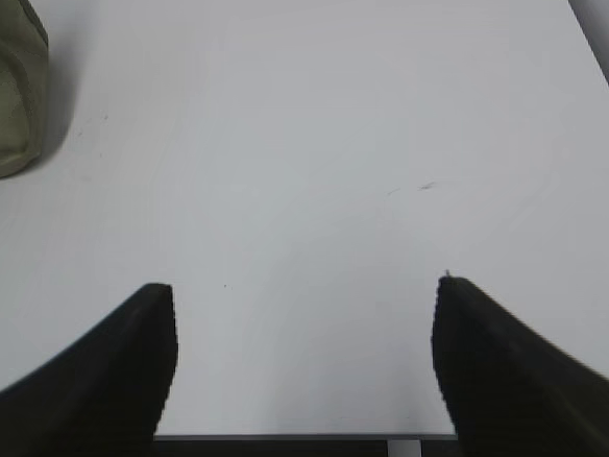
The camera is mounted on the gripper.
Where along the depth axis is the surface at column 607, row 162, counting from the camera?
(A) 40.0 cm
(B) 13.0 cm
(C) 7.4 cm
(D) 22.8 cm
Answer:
A
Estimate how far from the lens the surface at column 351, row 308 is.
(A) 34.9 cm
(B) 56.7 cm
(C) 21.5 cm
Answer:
A
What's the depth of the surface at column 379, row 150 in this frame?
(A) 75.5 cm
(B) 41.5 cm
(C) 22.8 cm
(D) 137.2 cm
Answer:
B
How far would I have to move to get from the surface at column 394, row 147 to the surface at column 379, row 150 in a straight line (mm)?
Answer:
13 mm
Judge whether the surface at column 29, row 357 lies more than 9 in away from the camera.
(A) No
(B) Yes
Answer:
B
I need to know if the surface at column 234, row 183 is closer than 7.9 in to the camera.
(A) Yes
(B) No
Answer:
B
